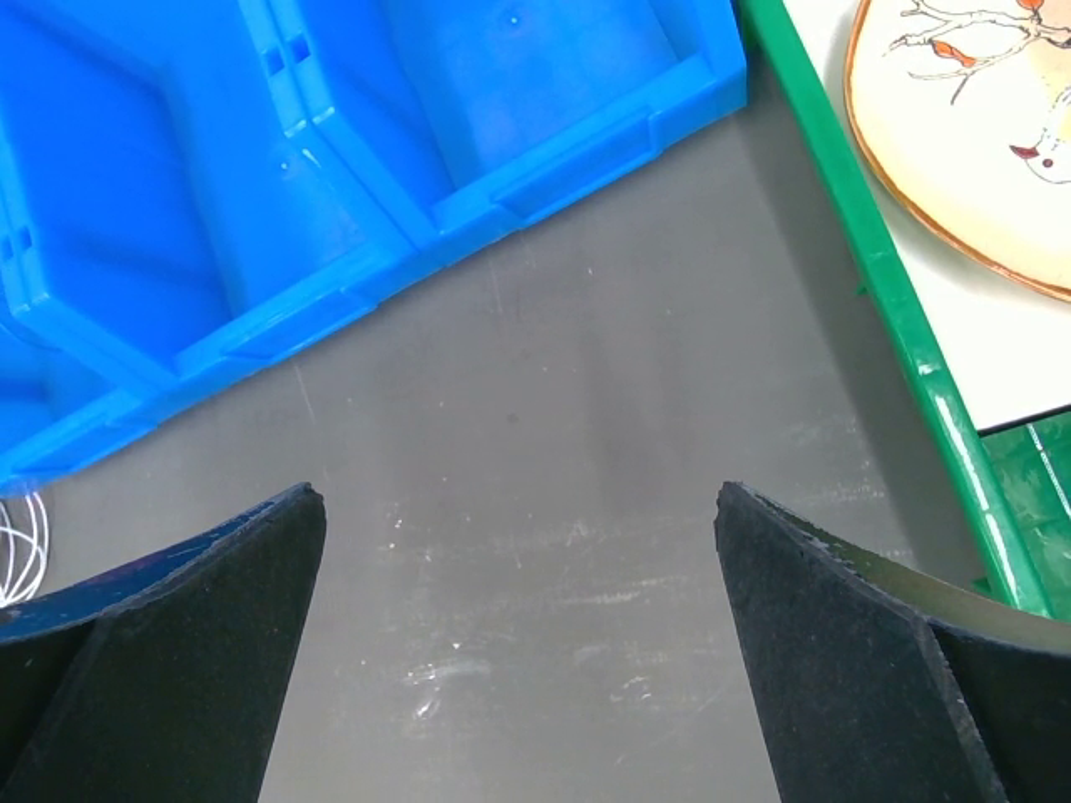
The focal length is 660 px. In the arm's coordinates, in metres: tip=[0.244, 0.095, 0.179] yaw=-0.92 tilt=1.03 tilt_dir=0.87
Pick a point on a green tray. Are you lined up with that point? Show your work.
Green tray: at (1035, 459)
Where the gripper would land, going straight down: (641, 493)
Gap right in the image ≈ 0.157 m
Gap up in the image ≈ 0.014 m
Image right, in the arm's axes = (cos(yaw), sin(yaw)) = (cos(-0.92), sin(-0.92)) = (0.606, -0.796)
Image up, in the arm's axes = (-sin(yaw), cos(yaw)) = (0.796, 0.606)
Move = gap right × image right + gap up × image up = 0.157 × (0.606, -0.796) + 0.014 × (0.796, 0.606) = (0.106, -0.116) m
New position = tip + move = (0.244, 0.095) + (0.106, -0.116) = (0.350, -0.021) m
Length of the move = √(0.106² + (-0.116)²) = 0.157 m
Lined up (within 0.02 m)? 0.157 ≥ 0.02, so no
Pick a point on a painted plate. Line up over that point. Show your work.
Painted plate: at (958, 87)
Where the gripper would land, going straight down: (641, 493)
Gap right in the image ≈ 0.131 m
Gap up in the image ≈ 0.157 m
Image right, in the arm's axes = (cos(yaw), sin(yaw)) = (cos(-0.92), sin(-0.92)) = (0.606, -0.796)
Image up, in the arm's axes = (-sin(yaw), cos(yaw)) = (0.796, 0.606)
Move = gap right × image right + gap up × image up = 0.131 × (0.606, -0.796) + 0.157 × (0.796, 0.606) = (0.204, -0.009) m
New position = tip + move = (0.244, 0.095) + (0.204, -0.009) = (0.448, 0.086) m
Length of the move = √(0.204² + (-0.009)²) = 0.204 m
Lined up before the move (within 0.02 m)? 0.204 ≥ 0.02, so no
